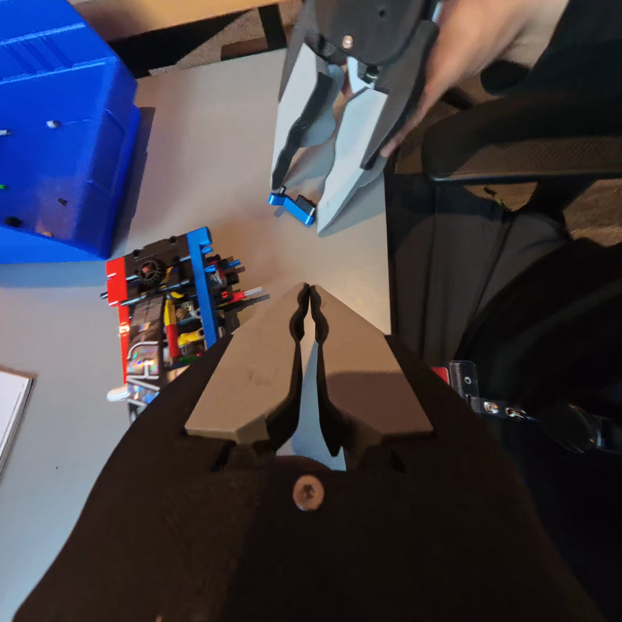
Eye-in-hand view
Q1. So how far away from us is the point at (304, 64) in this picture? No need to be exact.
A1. 7 inches

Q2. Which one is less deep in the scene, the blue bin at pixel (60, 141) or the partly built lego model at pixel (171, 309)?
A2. The partly built lego model

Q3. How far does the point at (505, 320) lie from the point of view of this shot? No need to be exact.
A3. 10 inches

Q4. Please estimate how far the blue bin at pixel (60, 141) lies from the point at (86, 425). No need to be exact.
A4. 13 inches

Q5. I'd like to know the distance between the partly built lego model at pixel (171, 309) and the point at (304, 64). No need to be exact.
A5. 8 inches

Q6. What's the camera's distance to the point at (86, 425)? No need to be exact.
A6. 9 inches

